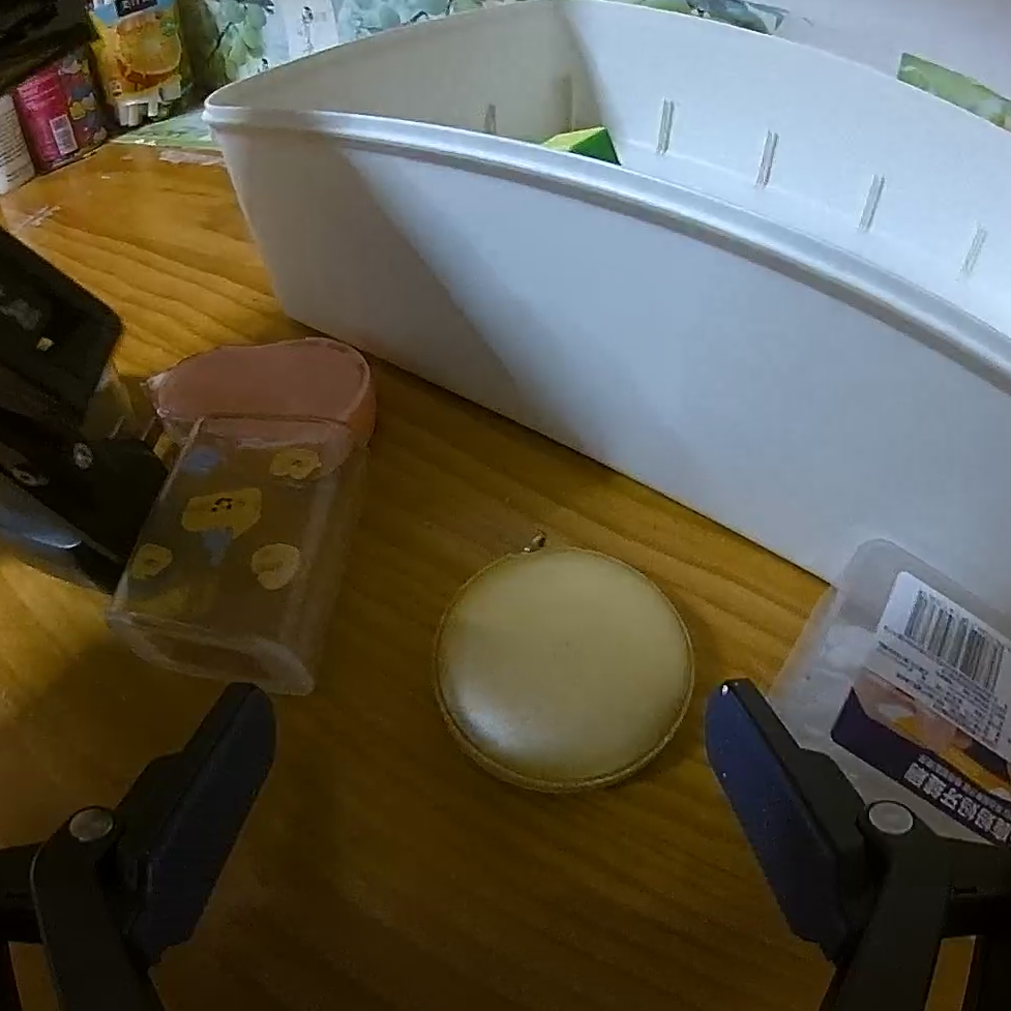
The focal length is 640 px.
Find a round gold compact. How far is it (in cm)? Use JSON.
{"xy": [563, 682], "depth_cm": 12.2}
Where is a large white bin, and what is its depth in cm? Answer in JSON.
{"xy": [742, 324], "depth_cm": 11.0}
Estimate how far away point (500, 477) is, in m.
0.174
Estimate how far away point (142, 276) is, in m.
0.252
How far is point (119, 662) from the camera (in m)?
0.140
